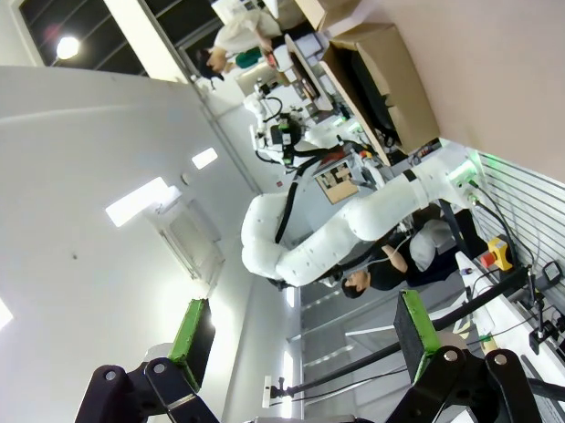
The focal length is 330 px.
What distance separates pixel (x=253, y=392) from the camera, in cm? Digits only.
271
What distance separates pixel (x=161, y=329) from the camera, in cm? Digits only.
213
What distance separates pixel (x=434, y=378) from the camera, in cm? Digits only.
8
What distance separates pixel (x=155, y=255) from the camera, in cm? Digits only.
250
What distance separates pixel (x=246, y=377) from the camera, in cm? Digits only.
275
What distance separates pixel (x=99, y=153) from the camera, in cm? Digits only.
239
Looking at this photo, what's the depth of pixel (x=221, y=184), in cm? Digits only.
463
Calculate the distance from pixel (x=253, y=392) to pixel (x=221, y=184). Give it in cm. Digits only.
286
